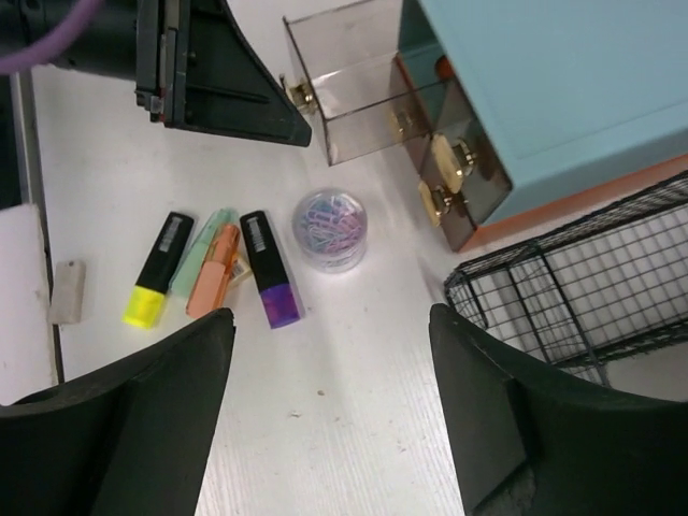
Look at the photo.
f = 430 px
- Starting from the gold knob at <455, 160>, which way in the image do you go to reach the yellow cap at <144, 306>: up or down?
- Down.
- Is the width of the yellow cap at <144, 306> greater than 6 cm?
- No.
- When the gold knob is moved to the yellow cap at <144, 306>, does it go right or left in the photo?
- Left.
